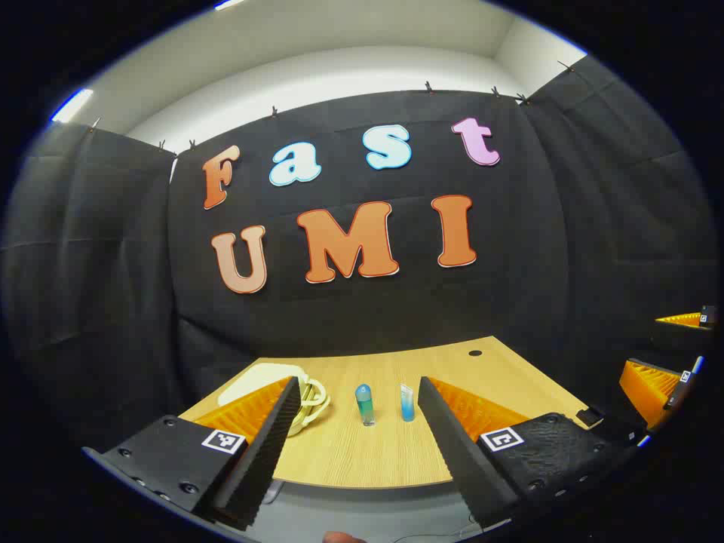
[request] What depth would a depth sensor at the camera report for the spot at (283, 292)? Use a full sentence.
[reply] The range from the camera to the spot at (283, 292) is 99.4 cm.
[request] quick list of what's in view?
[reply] A wooden table with a teal bottle, a blue and white tube and a cream-coloured bag-like item, plus black and orange gripper fingers and large letters on a black curtain.
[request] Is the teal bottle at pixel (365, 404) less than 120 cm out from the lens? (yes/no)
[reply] Yes
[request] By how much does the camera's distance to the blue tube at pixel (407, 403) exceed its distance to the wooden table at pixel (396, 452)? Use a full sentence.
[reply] In this image, the blue tube at pixel (407, 403) is behind the wooden table at pixel (396, 452) by roughly 10.3 cm.
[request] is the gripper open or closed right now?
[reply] open
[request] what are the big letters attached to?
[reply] the black curtain
